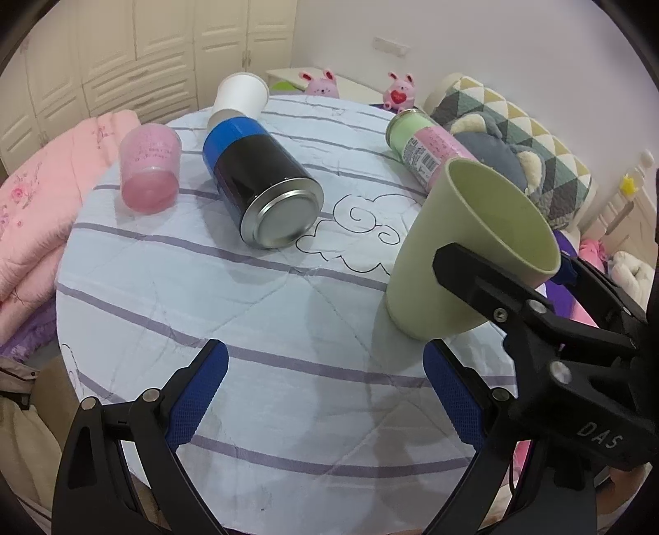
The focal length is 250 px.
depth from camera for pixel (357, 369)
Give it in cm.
Pixel (357, 369) sits 14.4 cm from the camera.

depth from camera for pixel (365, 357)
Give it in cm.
Pixel (365, 357) sits 14.9 cm from the camera.

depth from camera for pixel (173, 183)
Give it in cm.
Pixel (173, 183) sits 18.2 cm from the camera.

